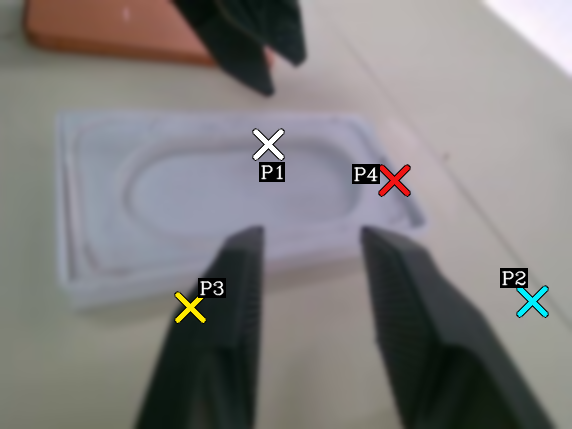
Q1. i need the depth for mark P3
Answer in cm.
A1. It's roughly 6.5 cm from the lens.

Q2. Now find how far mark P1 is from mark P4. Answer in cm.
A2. The distance is about 9.2 cm.

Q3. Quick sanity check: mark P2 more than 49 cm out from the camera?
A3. Nope.

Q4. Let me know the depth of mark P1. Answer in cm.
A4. Around 22.9 cm.

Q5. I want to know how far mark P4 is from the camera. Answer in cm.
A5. Mark P4 sits about 24.6 cm away.

